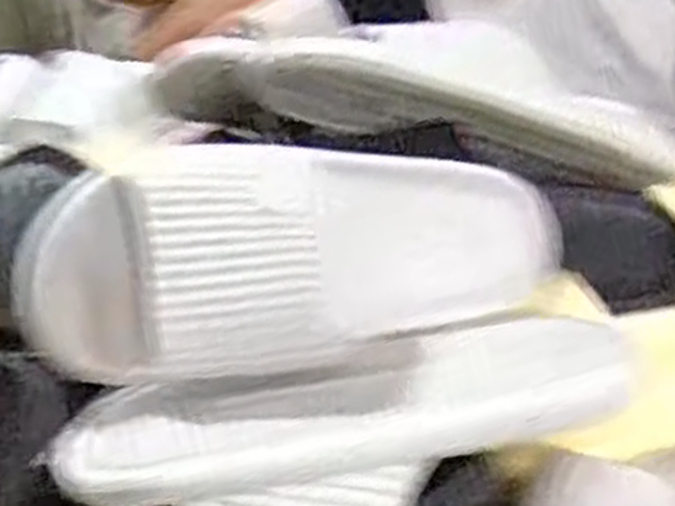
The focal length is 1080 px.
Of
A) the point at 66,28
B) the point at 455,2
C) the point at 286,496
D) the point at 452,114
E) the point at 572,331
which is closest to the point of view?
the point at 286,496

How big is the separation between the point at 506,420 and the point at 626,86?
1.982 metres

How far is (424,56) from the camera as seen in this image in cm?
60.8

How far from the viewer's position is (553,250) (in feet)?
1.904

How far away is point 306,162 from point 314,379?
0.101 metres

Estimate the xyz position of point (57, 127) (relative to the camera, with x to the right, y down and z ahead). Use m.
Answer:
(-0.249, -0.111, 0.957)

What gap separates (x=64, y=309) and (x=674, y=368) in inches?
13.98

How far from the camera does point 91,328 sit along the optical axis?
48.2 cm

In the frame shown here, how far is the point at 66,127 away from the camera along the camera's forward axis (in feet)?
3.138

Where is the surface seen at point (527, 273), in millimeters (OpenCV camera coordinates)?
(99, 11, 574)

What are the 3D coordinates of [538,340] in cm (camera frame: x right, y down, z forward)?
(9.4, 4.1, 51.1)

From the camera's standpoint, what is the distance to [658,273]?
672mm

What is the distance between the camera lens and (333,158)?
51.2 cm

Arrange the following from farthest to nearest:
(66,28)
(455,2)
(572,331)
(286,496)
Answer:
(455,2), (66,28), (572,331), (286,496)

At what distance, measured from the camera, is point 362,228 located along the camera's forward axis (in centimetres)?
50.6

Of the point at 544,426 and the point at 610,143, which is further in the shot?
the point at 610,143

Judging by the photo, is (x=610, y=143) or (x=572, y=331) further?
(x=610, y=143)

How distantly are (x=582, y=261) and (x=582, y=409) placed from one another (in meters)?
0.174

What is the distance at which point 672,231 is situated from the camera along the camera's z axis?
66.8 centimetres

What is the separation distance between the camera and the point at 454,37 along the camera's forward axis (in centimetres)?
62.0

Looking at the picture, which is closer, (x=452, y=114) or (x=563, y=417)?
(x=563, y=417)

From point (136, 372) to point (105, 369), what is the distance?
0.046 ft

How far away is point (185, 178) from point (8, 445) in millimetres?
160
